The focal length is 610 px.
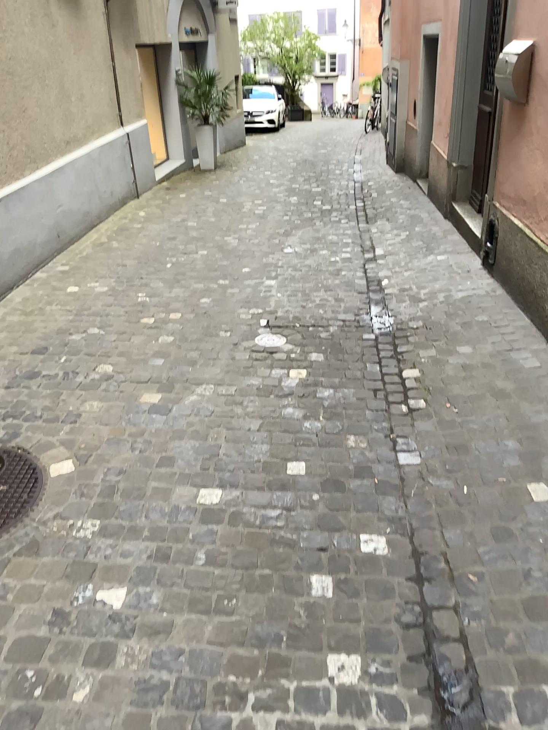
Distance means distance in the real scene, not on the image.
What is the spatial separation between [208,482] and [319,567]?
614 mm

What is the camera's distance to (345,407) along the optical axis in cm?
288

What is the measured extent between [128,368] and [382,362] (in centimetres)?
138

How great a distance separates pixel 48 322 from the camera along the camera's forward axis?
12.8ft

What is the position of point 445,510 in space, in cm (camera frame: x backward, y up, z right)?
(-219, -55, 62)

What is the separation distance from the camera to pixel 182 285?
4.40 m

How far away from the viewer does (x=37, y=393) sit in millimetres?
3055

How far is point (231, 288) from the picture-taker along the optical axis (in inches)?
170

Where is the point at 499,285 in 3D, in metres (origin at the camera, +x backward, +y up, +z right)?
(-4.07, 0.48, 1.52)

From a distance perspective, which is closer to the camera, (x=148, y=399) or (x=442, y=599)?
(x=442, y=599)

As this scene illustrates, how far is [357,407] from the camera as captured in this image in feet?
9.46

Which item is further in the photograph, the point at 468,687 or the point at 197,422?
the point at 197,422

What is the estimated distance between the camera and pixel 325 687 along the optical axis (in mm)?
1604

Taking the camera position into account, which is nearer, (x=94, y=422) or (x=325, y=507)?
(x=325, y=507)

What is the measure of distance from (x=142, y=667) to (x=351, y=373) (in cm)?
188

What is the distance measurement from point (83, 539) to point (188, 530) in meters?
0.37

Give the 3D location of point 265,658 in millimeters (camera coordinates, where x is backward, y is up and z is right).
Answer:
(-1677, -836, -20)

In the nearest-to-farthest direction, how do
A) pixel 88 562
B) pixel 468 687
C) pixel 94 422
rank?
pixel 468 687
pixel 88 562
pixel 94 422

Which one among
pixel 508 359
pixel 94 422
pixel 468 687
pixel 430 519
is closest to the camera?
pixel 468 687

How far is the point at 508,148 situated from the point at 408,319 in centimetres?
127

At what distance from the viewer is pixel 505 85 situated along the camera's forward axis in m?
3.68

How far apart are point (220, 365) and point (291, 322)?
679 mm

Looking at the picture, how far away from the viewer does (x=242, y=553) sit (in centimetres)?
203
